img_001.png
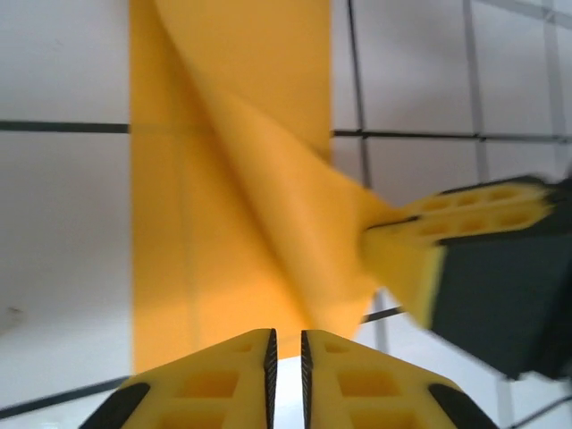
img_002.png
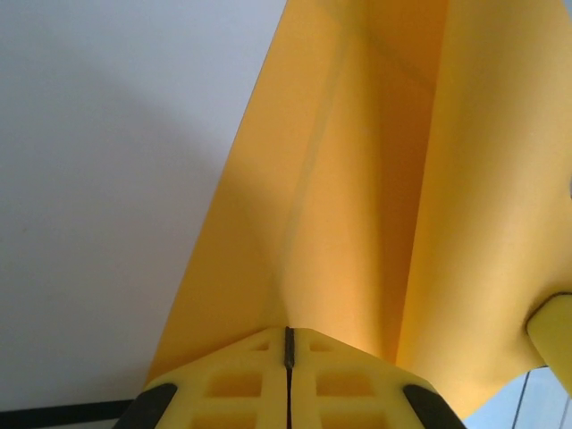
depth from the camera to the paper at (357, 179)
0.101m
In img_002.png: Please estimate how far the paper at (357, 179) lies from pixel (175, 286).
0.057m
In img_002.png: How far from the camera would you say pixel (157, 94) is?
0.067m
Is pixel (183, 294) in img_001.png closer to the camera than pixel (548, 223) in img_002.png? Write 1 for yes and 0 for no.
0
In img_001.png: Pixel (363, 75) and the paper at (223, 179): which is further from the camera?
Pixel (363, 75)
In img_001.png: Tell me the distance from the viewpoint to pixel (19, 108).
0.127m
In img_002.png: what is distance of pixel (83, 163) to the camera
0.062m
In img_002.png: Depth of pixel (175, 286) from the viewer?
0.076m
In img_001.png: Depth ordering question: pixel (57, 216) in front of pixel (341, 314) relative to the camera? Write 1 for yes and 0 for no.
1
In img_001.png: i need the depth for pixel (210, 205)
0.156m
